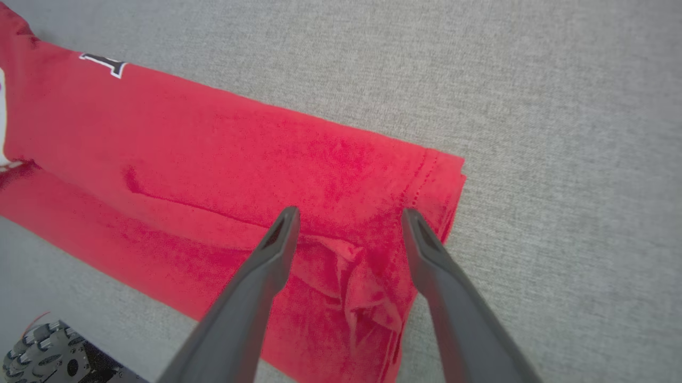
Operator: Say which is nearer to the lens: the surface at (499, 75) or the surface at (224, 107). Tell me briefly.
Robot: The nearer one is the surface at (499, 75).
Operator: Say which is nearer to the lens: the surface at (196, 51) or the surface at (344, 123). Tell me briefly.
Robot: The nearer one is the surface at (344, 123).
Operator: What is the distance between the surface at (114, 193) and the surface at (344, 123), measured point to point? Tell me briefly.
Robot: Around 0.152 m.
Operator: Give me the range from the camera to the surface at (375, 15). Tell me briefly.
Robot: It's about 0.157 m away.
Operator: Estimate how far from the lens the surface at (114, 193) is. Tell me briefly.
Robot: 0.162 m, roughly.
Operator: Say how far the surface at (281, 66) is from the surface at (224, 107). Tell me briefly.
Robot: My estimate is 0.043 m.
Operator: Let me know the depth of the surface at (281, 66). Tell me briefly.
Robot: 0.162 m or so.
